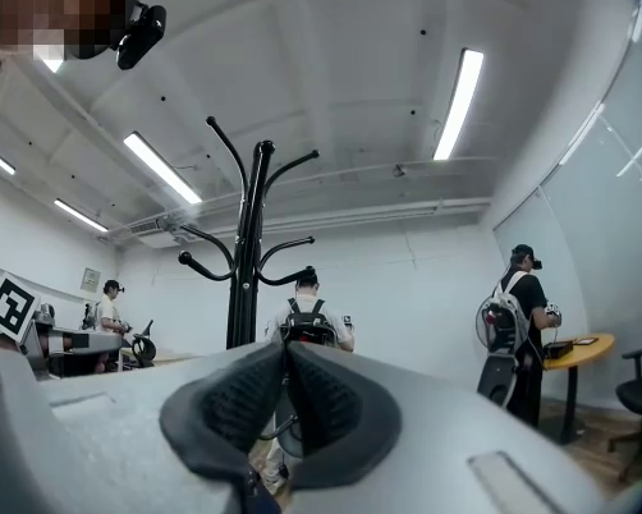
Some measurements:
Prompt: How distant is the spot at pixel [311, 214] from the rack at pixel [250, 255] (metres)?
Response: 2.54 metres

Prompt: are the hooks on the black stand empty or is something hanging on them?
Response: the upper hooks look empty, with nothing hanging on them.

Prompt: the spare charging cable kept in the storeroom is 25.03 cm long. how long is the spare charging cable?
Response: 25.03 cm

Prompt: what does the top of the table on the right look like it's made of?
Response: it looks like light-coloured wood.

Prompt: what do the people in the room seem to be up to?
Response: they seem to be working at separate spots with backpacks and head-worn gear on, maybe recording demos with hand-held devices.

Prompt: Say the depth of the rack at pixel [250, 255]. (in metres)
Response: 0.36 metres

